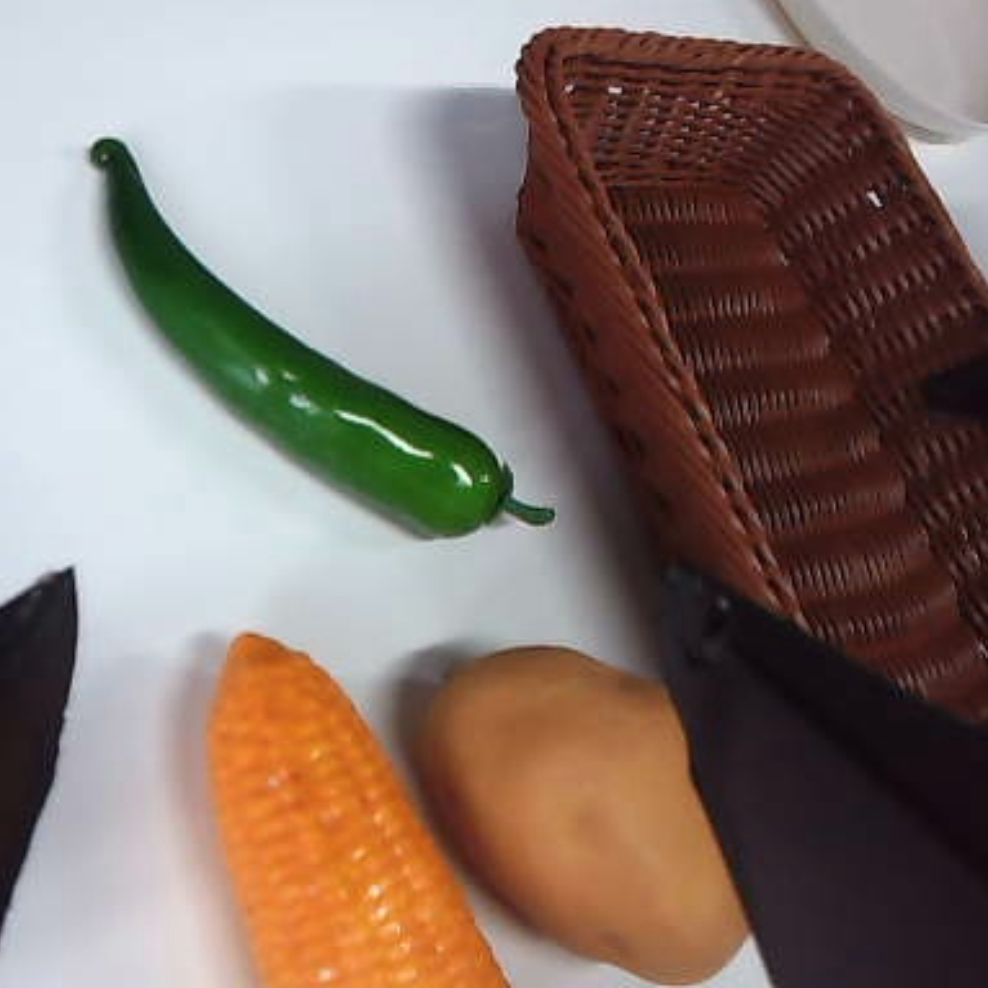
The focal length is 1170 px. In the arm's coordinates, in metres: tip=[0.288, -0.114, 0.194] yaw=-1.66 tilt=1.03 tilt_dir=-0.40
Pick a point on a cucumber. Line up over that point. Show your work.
Cucumber: pixel (295, 377)
Spot straight below the gripper: (22, 888)
Offset right in the image ≈ 0.046 m
Offset up in the image ≈ 0.129 m
Image right, in the arm's axes = (cos(yaw), sin(yaw)) = (cos(-1.66), sin(-1.66)) = (-0.089, -0.996)
Image up, in the arm's axes = (-sin(yaw), cos(yaw)) = (0.996, -0.089)
Move = offset right * image right + offset up * image up = 0.046 * (-0.089, -0.996) + 0.129 * (0.996, -0.089) = (0.124, -0.057) m
Target = tip + move = (0.288, -0.114) + (0.124, -0.057) = (0.412, -0.171) m
Distance to move = sqrt(0.124^2 + (-0.057)^2) = 0.136 m
Lined up already (within 0.02 m)? 0.136 >= 0.02, so no
